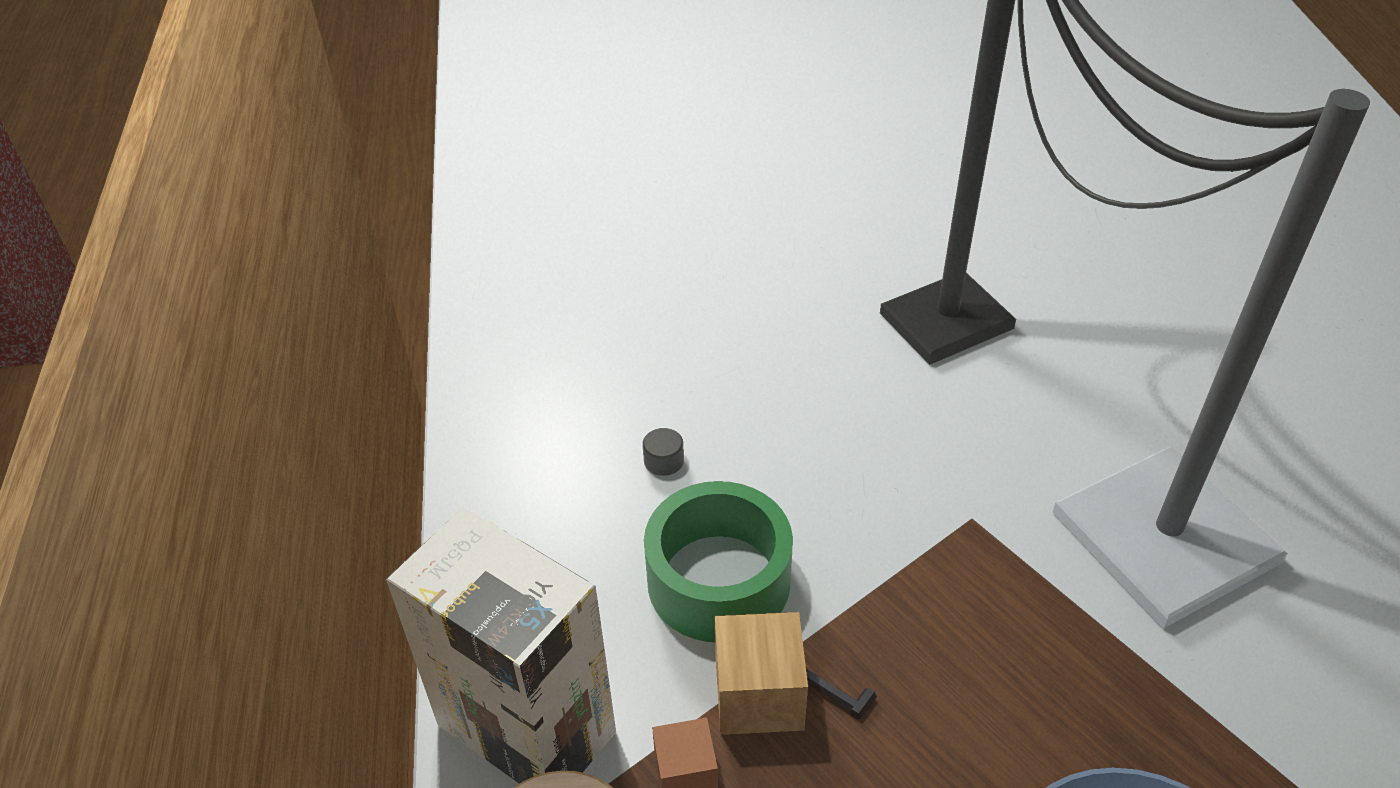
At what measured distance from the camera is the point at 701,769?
0.711 meters

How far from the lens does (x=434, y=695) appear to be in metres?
0.734

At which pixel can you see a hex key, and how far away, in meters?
[841, 696], 0.770 meters

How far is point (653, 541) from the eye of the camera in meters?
0.807

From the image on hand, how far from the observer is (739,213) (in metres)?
1.122

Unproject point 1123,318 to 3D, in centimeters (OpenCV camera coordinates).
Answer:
(35.1, -6.3, 101.6)

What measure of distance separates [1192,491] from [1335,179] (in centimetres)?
25.0

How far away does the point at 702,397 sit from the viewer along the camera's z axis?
96.3 cm

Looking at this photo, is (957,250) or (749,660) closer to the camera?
(749,660)

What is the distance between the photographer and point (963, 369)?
978 mm

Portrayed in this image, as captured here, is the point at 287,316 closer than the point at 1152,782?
No

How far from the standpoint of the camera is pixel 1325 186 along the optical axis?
628mm

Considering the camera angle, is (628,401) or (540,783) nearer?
(540,783)

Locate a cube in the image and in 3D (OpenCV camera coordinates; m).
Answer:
(685, 755), at (-0.008, 0.212, 0.717)

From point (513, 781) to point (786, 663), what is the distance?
181 millimetres

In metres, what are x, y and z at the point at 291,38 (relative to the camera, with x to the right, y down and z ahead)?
(-0.468, -0.407, 1.404)

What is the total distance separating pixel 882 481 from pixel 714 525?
5.26 inches

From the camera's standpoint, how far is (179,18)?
3.351ft

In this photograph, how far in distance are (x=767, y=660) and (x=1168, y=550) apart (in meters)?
0.299
